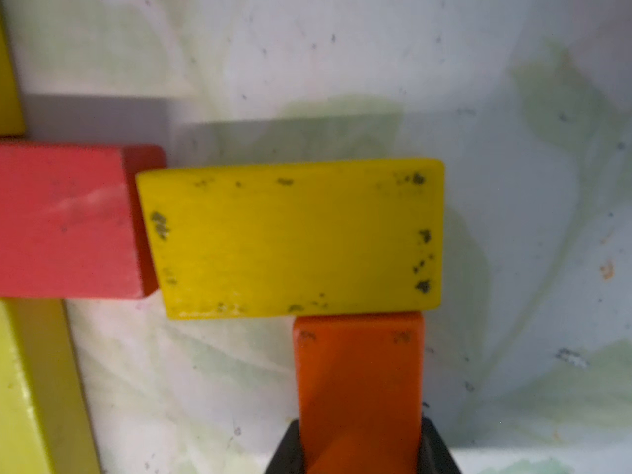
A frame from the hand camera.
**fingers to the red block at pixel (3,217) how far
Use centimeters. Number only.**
9.3

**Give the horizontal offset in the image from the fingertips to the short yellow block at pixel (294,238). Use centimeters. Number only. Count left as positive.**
1.1

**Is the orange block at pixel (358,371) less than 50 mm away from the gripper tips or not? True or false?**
true

